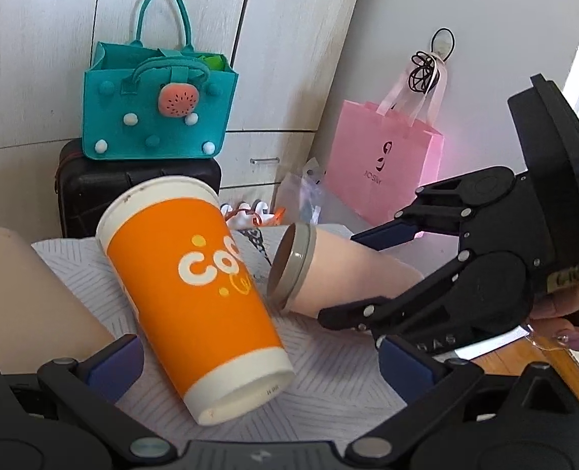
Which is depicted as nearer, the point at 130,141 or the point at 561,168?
the point at 561,168

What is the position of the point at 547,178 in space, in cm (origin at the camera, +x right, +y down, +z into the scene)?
(10.2, -2.3, 12.2)

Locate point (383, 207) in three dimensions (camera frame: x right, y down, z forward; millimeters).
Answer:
(222, -66, 880)

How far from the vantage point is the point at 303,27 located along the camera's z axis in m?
0.908

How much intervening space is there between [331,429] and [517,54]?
76.3cm

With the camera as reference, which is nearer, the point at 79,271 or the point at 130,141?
the point at 79,271

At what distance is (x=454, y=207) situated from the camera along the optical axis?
0.229m

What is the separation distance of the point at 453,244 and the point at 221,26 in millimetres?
735

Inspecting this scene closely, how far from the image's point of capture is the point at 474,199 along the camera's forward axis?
21.8 cm

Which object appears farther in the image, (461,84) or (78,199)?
(461,84)

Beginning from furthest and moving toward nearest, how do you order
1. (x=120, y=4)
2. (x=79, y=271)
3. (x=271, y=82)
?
(x=271, y=82), (x=120, y=4), (x=79, y=271)

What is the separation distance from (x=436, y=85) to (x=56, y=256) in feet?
2.651

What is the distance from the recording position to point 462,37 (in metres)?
0.708

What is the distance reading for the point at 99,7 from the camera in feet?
1.995

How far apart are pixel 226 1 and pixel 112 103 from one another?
1.287ft

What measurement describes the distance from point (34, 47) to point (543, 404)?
2.895ft

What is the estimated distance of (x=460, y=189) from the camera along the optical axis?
23.7cm

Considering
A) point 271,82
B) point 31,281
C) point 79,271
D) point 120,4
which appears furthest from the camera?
point 271,82

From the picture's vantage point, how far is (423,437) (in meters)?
0.063

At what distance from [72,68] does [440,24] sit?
0.841 meters

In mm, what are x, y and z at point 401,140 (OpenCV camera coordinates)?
(257, -215, 816)

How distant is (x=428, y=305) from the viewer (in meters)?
0.181

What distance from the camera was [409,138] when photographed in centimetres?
79.3
